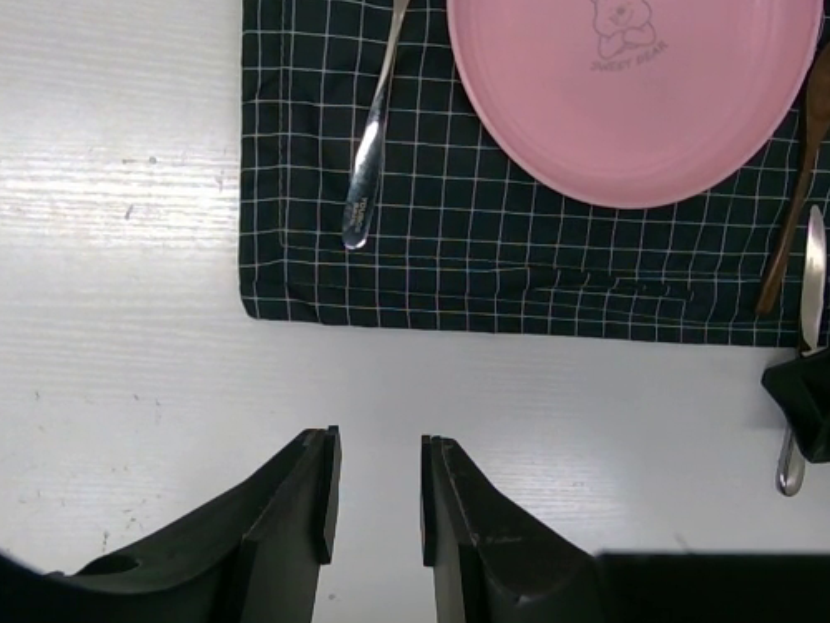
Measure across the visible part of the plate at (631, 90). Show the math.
Actual span ≈ 17.9 cm
Edge pixels: (467, 89), (797, 89)
Span in pixels = 797 - 467 = 330 px
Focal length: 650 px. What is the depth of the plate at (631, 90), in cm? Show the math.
Depth = focal length * actual span / span in pixels = 650 * 17.9 / 330 = 35.3 cm
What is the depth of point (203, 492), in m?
0.376
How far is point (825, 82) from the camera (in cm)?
36.0
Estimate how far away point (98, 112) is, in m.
0.322
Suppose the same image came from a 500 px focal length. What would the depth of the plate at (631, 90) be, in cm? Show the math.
Depth = focal length * actual span / span in pixels = 500 * 17.9 / 330 = 27.1 cm
